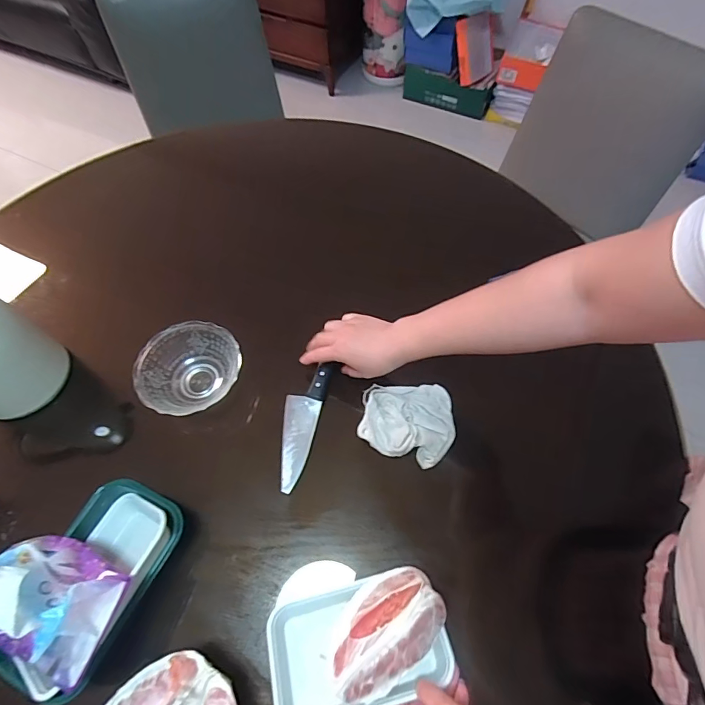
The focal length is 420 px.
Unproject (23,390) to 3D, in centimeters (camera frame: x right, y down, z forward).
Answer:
(-44.8, 5.2, 57.4)

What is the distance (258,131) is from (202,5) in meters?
0.499

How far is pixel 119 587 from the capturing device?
0.396 m

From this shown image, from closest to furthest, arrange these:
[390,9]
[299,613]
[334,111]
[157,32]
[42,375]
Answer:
[299,613]
[42,375]
[157,32]
[390,9]
[334,111]

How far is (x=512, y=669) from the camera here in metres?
0.630

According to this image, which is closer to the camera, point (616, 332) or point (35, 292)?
point (616, 332)

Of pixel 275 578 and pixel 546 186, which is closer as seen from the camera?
pixel 275 578

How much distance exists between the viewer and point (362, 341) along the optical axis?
1.667 feet

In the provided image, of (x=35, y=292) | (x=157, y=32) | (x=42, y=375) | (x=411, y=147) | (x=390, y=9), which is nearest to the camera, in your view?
(x=42, y=375)

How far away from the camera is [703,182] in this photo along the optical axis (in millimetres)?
1817

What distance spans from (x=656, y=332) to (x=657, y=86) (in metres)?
0.927

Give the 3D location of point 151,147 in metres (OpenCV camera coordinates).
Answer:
(-0.404, -0.411, 0.846)

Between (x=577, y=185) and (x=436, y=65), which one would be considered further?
(x=436, y=65)

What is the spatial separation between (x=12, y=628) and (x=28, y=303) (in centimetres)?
51.8

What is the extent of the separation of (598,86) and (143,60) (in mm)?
1151

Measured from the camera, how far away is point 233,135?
0.862 metres

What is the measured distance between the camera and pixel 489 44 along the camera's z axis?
77.40 inches

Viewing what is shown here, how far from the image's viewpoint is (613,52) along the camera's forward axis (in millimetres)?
884

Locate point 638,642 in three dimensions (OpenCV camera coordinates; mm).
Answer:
(301, 305, 444)

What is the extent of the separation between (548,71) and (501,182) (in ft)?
1.290

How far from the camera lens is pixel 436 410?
55.6 cm

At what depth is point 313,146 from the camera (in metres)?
0.860

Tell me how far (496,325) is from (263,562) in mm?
371
